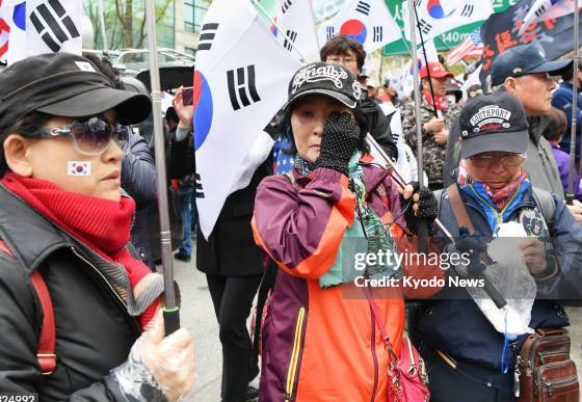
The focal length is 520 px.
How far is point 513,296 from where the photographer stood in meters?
2.07

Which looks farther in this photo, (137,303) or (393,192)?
(393,192)

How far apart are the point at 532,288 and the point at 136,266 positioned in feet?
5.00

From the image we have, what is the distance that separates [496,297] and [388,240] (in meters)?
0.46

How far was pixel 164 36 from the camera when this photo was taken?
31.1 m

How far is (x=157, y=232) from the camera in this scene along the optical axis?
5.76m

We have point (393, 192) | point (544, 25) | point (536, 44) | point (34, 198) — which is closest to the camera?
point (34, 198)

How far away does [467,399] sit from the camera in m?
2.10

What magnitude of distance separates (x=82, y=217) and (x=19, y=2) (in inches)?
94.1

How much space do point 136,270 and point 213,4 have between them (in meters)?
1.76

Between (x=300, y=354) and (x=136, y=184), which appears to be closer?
(x=300, y=354)

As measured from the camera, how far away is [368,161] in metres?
2.17

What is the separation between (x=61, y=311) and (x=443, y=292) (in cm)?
149

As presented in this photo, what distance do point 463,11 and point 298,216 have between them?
17.6 ft

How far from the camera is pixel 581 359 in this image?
171 inches

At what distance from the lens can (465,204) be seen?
223 centimetres

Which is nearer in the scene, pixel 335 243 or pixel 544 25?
pixel 335 243

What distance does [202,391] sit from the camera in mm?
3859

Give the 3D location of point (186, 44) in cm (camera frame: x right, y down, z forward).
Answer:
(-652, -980, 3221)

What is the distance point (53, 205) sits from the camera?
131 cm

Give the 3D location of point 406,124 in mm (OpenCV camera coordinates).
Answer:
(1143, -759, 5126)

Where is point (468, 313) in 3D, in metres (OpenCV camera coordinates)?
(0.71, 0.45, 2.11)

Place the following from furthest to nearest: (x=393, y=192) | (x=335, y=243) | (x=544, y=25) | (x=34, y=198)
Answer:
(x=544, y=25) → (x=393, y=192) → (x=335, y=243) → (x=34, y=198)
